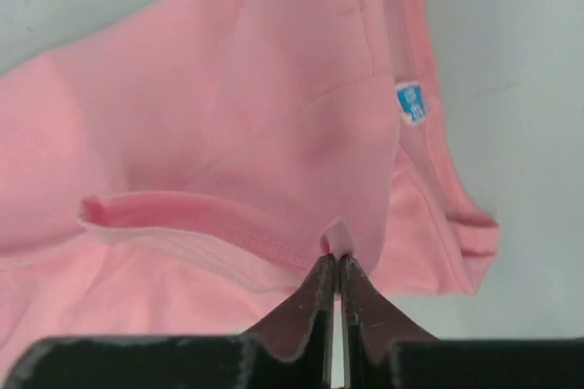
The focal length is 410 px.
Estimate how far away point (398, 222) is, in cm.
25.0
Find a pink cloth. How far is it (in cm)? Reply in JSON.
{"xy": [231, 112], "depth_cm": 24.7}
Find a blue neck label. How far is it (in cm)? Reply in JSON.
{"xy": [409, 102], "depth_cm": 23.8}
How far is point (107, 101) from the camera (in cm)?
25.6
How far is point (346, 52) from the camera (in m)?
0.23
